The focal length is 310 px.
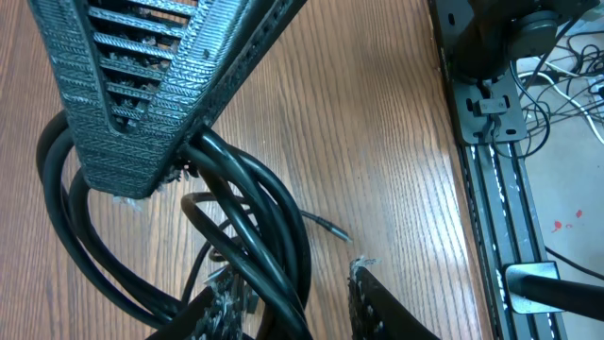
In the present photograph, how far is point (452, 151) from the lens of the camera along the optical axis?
0.357m

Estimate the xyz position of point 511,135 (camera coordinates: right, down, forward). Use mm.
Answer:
(226, -38, 329)

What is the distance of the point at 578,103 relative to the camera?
1.201m

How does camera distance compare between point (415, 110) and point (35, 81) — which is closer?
point (415, 110)

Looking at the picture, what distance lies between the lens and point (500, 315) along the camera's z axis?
300 millimetres

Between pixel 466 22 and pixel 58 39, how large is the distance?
419 millimetres

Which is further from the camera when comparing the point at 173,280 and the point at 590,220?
the point at 590,220

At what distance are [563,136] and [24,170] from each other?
158.7cm

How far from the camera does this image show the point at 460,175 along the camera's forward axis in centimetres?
35.0

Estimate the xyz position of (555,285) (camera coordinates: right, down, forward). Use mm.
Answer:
(221, 101, 266)

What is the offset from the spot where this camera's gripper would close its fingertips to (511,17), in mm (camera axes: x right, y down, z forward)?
(157, -148, 132)

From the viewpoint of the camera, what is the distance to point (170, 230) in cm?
35.6

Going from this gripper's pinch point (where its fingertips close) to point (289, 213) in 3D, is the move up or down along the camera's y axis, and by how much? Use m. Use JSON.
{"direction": "up", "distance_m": 0.022}

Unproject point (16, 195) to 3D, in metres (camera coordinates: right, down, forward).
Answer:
(-0.354, 0.031, 0.376)

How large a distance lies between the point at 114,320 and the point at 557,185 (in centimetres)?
142.0

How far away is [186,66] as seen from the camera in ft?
0.216

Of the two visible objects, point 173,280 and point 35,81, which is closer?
point 173,280

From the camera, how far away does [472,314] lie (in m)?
0.319

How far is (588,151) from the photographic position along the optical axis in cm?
116.3

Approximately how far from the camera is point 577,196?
3.703ft

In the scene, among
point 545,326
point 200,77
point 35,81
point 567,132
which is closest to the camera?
point 200,77

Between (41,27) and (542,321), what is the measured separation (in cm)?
41.0

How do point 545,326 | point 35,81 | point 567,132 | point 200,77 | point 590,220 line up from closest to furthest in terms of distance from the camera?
1. point 200,77
2. point 545,326
3. point 35,81
4. point 590,220
5. point 567,132

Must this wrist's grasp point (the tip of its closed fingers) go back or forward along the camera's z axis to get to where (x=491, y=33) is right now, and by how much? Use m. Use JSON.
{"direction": "forward", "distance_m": 0.150}

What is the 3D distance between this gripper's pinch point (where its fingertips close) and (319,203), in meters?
0.259

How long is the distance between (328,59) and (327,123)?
86 millimetres

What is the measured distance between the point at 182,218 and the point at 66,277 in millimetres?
149
